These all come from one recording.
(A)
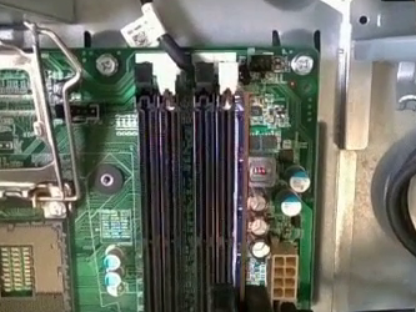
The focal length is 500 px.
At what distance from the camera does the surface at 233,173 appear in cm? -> Roughly 17.6 cm from the viewpoint.
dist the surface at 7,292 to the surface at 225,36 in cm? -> Around 13.4 cm, point to point.
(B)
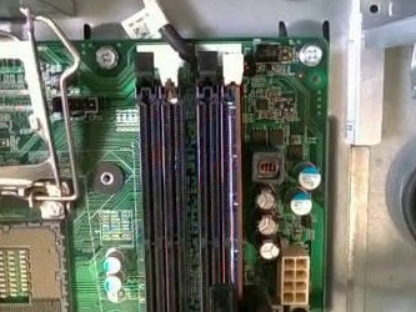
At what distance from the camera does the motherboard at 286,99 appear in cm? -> Somewhere near 17.7 cm.
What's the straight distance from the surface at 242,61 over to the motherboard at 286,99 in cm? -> I'd say 2.6 cm.
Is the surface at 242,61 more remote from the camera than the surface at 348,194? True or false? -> false
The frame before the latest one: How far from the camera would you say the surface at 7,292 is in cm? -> That's 19.8 cm.
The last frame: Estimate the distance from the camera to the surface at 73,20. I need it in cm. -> Roughly 18.1 cm from the viewpoint.
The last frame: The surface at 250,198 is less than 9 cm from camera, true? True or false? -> false
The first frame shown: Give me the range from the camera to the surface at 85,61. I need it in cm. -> About 18.0 cm.
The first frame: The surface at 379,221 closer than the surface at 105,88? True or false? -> false
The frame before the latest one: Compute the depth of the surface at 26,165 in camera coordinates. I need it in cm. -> Depth: 18.8 cm.
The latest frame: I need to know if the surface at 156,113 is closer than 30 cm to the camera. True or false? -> true
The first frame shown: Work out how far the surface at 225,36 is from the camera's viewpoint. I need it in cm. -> The surface at 225,36 sits about 18.9 cm away.
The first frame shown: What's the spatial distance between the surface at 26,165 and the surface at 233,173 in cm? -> Around 7.9 cm.
